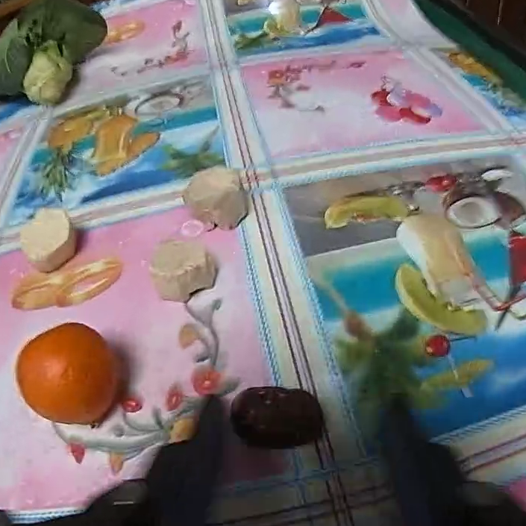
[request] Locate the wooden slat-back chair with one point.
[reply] Not found
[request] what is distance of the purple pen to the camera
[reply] Not visible
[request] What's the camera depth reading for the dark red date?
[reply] 11.9 cm
